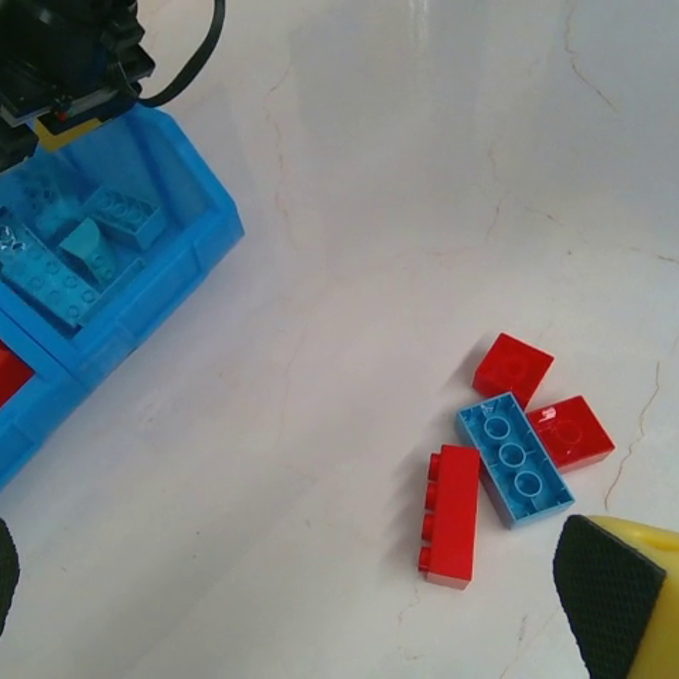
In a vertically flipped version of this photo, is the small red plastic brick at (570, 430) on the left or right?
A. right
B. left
A.
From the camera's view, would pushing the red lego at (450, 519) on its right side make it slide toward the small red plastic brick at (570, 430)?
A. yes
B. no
B.
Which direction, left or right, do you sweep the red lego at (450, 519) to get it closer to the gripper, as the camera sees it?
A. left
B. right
A.
